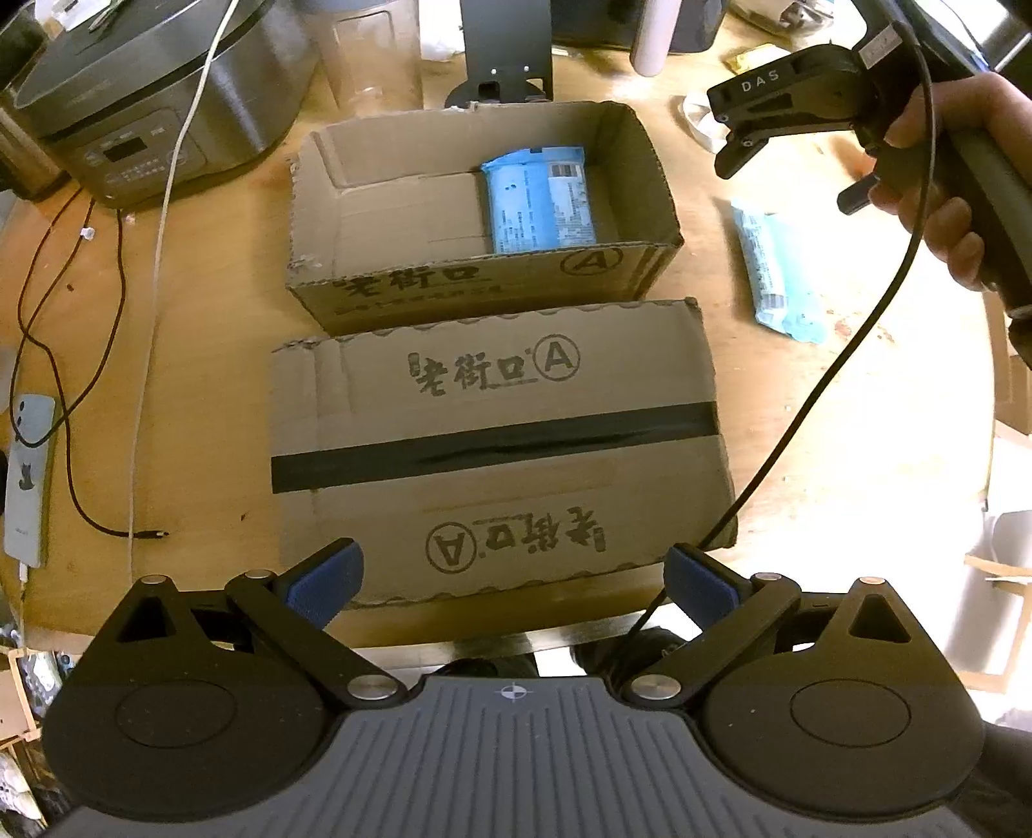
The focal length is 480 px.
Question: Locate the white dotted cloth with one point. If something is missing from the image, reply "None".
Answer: None

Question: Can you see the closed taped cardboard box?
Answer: Yes.

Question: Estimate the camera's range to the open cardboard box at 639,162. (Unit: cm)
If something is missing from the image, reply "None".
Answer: Around 28.9 centimeters.

